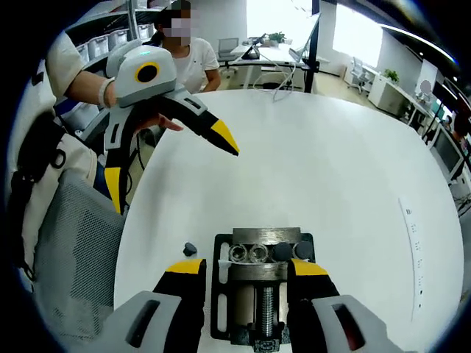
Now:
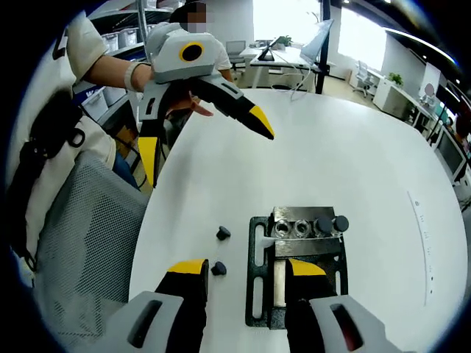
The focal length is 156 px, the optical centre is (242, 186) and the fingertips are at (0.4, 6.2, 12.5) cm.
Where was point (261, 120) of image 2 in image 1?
[223, 137]
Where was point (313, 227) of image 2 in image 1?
[272, 252]
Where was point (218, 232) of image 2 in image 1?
[184, 249]
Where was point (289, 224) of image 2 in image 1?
[247, 248]
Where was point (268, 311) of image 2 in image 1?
[232, 327]
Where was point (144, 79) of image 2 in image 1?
[113, 100]
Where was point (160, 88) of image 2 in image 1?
[123, 112]
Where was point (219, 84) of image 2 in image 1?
[182, 99]
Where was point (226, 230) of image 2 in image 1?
[192, 247]
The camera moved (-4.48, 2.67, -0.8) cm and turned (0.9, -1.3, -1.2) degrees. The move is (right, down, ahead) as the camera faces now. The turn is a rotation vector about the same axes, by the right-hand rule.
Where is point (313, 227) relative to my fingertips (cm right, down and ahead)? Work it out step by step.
In image 1: (272, 252)
Lens distortion: too large to triangulate
Estimated depth ~ 15.7 cm
Right of the camera ~ 7.9 cm
Down from the camera ~ 4.6 cm
Offset = (right, down, depth) - fingertips = (7.9, 4.6, 15.7) - (0.4, 6.2, 12.5) = (7.5, -1.6, 3.2) cm
Between the fingers? no
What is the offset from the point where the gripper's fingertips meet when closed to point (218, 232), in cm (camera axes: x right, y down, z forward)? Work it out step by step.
In image 1: (184, 249)
Lens distortion: too large to triangulate
Estimated depth ~ 20.0 cm
Right of the camera ~ -3.2 cm
Down from the camera ~ 6.3 cm
Offset = (right, down, depth) - fingertips = (-3.2, 6.3, 20.0) - (0.4, 6.2, 12.5) = (-3.6, 0.1, 7.5) cm
Between the fingers? no
